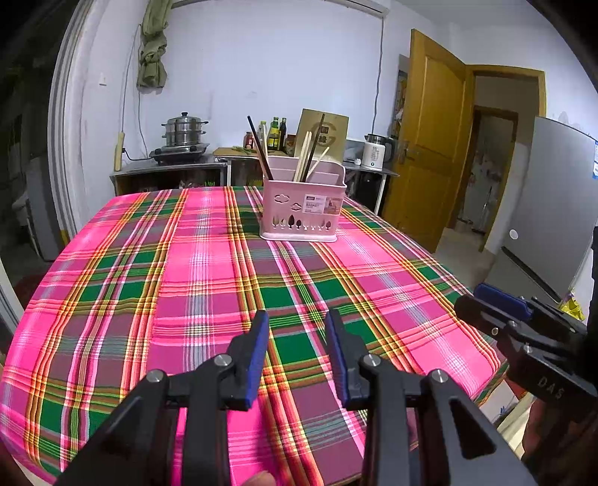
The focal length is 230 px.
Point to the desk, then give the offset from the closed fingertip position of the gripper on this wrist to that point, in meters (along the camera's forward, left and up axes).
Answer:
(112, 299), offset (0.098, 0.242, -0.021)

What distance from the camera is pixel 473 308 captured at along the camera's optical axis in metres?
0.119

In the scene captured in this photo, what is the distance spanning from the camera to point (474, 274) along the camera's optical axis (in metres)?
1.813

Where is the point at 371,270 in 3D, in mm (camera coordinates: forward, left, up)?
(362, -124, -23)

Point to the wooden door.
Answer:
(433, 134)

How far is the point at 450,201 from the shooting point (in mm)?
1776

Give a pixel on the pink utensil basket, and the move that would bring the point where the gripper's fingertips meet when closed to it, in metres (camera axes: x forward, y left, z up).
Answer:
[302,205], offset (0.262, -0.012, 0.123)

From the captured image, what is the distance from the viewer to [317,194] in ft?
1.253

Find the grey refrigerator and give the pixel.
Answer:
(542, 209)

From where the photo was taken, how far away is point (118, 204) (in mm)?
495

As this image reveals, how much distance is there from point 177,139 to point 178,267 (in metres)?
1.210

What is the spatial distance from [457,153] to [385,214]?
3.173 ft

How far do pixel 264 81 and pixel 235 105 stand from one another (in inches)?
10.99

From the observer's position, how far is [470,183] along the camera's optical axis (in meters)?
2.730

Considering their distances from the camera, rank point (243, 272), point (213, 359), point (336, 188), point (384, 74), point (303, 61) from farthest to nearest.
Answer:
point (384, 74), point (303, 61), point (336, 188), point (243, 272), point (213, 359)

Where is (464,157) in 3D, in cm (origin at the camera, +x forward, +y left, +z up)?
(155.0, -155.9, 91.4)

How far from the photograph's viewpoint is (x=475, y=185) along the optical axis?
2.772 metres

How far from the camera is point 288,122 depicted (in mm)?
1496

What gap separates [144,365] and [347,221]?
1.632ft

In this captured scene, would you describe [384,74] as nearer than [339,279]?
No

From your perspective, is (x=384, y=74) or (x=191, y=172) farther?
(x=384, y=74)
